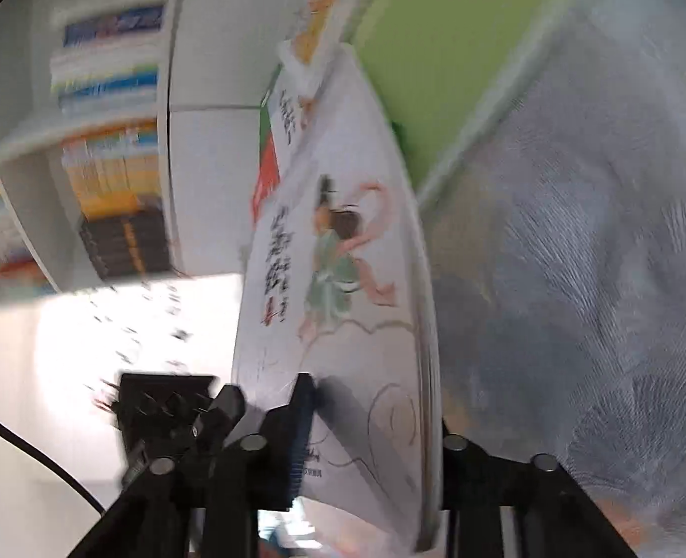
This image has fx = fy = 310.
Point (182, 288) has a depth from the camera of one thousand seven hundred seventy-four millimetres.
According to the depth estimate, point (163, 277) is seven hundred thirty-nine millimetres from the camera.
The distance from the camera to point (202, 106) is four hundred fourteen millimetres.
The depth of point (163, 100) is three hundred seventy-four millimetres.
